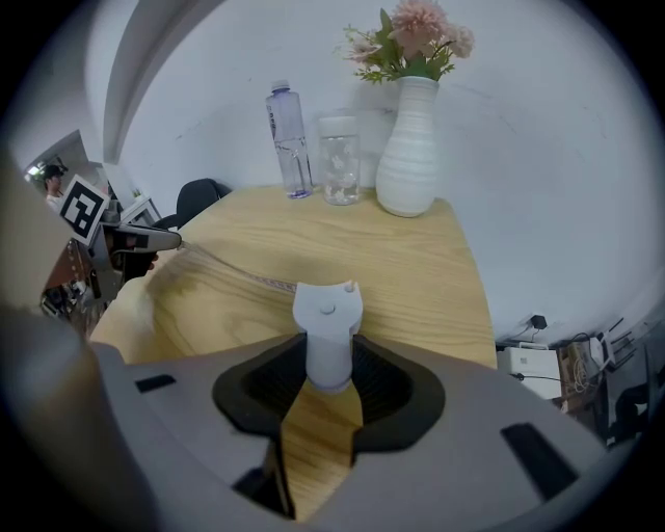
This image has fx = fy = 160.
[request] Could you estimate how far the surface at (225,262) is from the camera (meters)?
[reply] 0.201 meters
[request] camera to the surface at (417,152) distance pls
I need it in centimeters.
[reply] 16.8 centimeters
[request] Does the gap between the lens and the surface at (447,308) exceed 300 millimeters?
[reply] no
